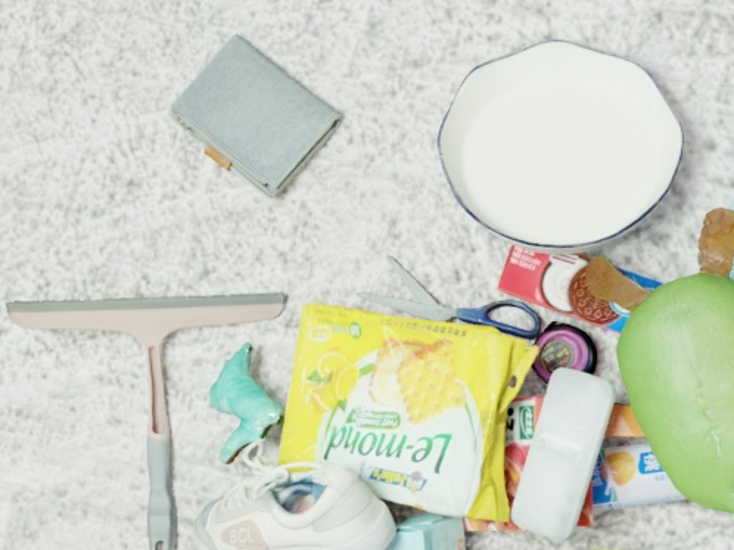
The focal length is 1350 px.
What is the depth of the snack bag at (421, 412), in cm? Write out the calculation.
Edge pixels: (286, 394), (504, 429)
True size parallel to the image plane ≈ 18.9 cm
Size in the image = √((504 − 286)² + (429 − 394)²) = 221 px
Distance from the camera = focal length × true size / size in the image = 1350 × 18.9 / 221 = 115.5 cm
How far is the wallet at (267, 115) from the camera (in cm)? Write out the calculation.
Edge pixels: (196, 75), (306, 162)
True size parallel to the image plane ≈ 12.9 cm
Size in the image = √((306 − 196)² + (162 − 75)²) = 140 px
Distance from the camera = focal length × true size / size in the image = 1350 × 12.9 / 140 = 124.4 cm
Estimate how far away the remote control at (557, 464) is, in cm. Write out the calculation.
Edge pixels: (588, 373), (540, 537)
True size parallel to the image plane ≈ 13.8 cm
Size in the image = √((588 − 540)² + (537 − 373)²) = 171 px
Distance from the camera = focal length × true size / size in the image = 1350 × 13.8 / 171 = 108.9 cm
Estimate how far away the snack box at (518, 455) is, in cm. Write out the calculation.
Edge pixels: (517, 400), (517, 530)
True size parallel to the image plane ≈ 11.1 cm
Size in the image = 530 − 400 = 130 px
Distance from the camera = focal length × true size / size in the image = 1350 × 11.1 / 130 = 115.3 cm
